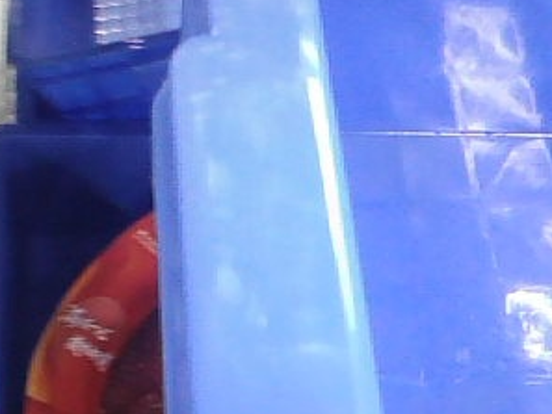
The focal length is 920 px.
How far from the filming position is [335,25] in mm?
286

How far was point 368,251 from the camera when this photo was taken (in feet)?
1.002

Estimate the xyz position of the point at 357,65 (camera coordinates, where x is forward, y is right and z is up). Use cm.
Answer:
(30.6, 2.7, 4.6)

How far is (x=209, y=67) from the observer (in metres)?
0.113

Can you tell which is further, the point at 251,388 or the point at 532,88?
the point at 532,88

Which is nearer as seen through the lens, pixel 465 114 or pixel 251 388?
pixel 251 388

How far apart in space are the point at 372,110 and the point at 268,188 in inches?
8.56

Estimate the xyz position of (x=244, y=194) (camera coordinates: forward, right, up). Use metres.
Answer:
(0.106, -0.004, 0.001)

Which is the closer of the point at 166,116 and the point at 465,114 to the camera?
the point at 166,116

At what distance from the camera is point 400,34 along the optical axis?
0.298m

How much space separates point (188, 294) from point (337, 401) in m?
0.020

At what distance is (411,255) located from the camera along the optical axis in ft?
1.017

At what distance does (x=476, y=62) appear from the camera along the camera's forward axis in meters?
0.318

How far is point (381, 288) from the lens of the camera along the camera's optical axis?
0.302 meters

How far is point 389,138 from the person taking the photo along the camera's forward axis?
0.323 metres

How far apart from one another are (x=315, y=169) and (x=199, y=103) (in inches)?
0.64

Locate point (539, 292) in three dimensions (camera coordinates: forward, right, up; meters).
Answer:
(0.311, 0.089, -0.029)

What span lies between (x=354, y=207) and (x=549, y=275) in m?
0.072

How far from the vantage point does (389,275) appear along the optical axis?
1.004 feet

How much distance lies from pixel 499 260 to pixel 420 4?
91 mm
